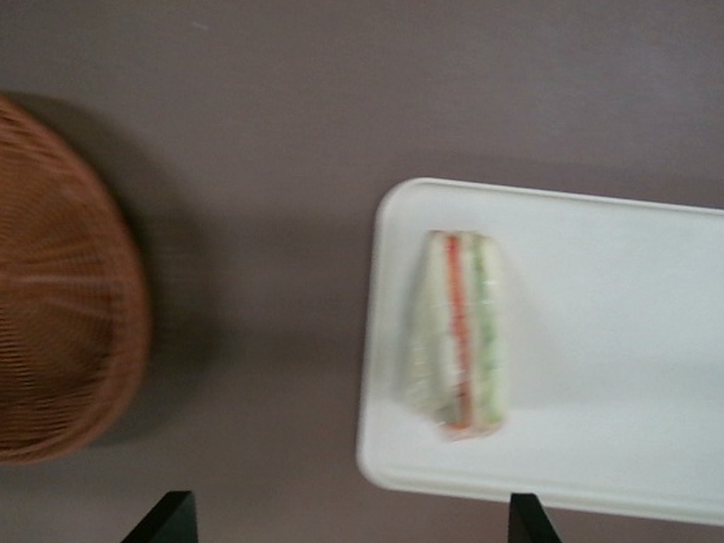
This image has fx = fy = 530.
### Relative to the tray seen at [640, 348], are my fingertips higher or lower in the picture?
lower

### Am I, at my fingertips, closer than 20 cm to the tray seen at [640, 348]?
no

